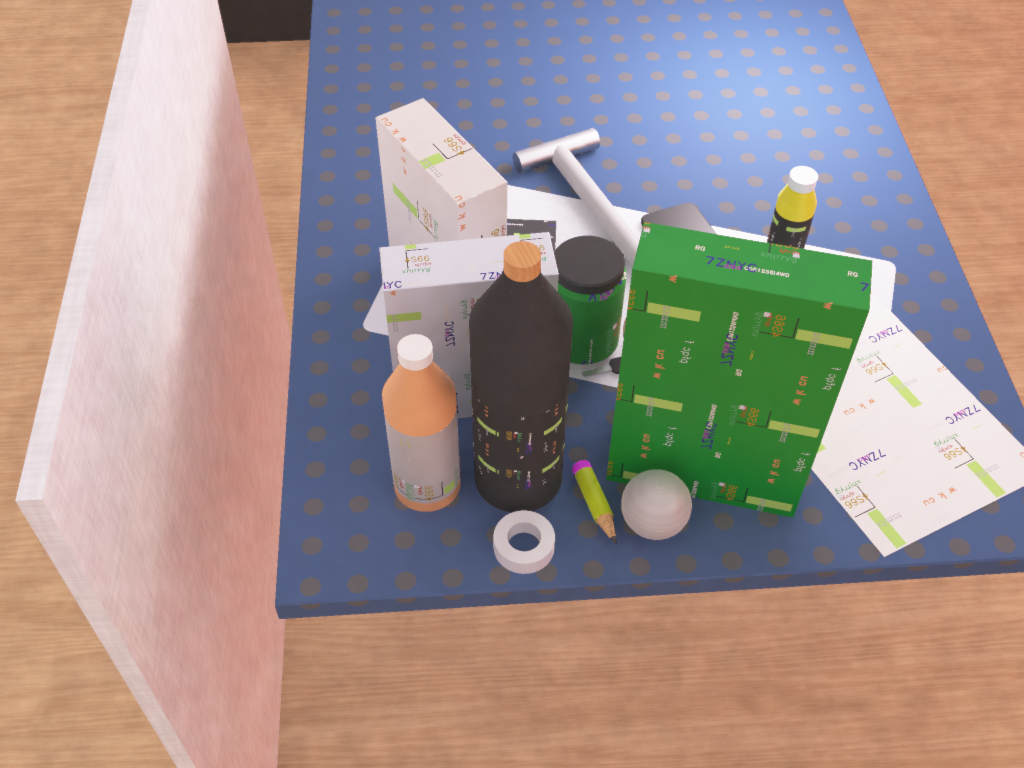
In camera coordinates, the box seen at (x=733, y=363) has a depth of 97.0 cm.
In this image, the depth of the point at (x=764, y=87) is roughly 154.8 cm.
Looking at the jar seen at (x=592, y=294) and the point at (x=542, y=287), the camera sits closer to the point at (x=542, y=287).
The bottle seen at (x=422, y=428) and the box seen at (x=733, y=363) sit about 27.7 cm from each other.
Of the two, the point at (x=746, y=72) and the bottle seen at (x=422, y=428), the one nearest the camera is the bottle seen at (x=422, y=428).
